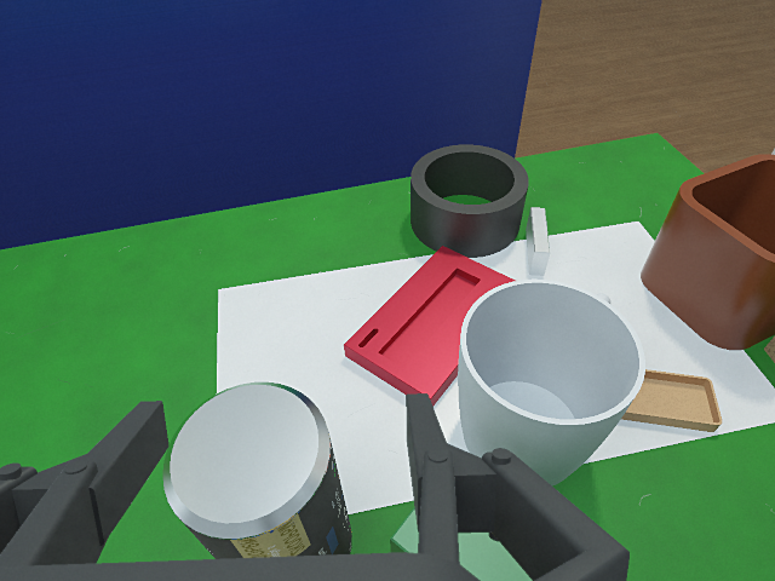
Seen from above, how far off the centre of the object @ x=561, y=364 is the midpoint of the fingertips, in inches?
6 inches.
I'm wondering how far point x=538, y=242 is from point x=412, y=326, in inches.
5 inches.
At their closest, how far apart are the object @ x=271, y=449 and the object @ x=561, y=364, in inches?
3 inches.
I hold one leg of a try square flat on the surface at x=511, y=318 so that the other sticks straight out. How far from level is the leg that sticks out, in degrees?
3 degrees.
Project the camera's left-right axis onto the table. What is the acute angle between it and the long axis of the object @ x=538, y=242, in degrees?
83 degrees.
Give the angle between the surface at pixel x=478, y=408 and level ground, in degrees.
88 degrees.
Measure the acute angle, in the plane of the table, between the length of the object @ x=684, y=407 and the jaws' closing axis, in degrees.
13 degrees.
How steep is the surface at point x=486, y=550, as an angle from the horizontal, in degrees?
0 degrees.
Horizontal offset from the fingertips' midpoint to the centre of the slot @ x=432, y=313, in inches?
7 inches.
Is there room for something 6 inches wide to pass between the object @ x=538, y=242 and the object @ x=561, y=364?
No.
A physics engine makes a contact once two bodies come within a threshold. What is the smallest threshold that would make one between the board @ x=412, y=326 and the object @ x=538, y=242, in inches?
1 inch.
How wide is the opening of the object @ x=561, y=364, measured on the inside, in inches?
3 inches.
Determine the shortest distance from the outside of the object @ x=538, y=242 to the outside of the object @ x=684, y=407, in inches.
4 inches.
